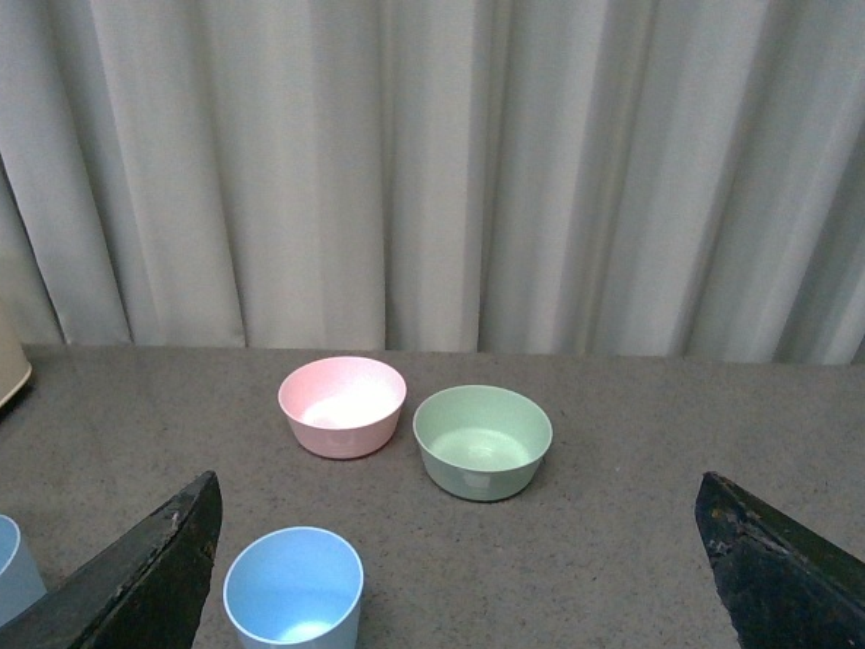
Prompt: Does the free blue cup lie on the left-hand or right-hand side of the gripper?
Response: The free blue cup? left.

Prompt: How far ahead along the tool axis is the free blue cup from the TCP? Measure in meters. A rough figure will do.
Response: Estimated 0.17 m.

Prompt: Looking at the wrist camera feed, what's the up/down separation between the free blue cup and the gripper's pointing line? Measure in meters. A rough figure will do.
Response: It's 0.26 m down.

